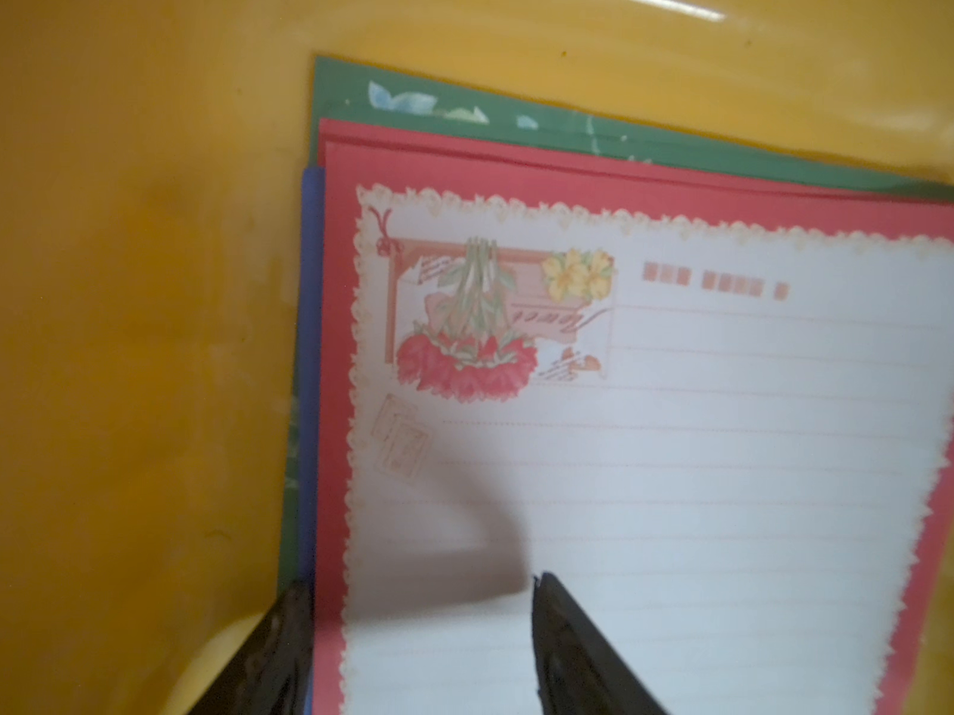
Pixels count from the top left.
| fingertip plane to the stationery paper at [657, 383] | 2 centimeters |
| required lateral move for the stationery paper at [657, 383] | right |
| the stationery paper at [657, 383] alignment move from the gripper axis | right by 6 centimeters / up by 4 centimeters |
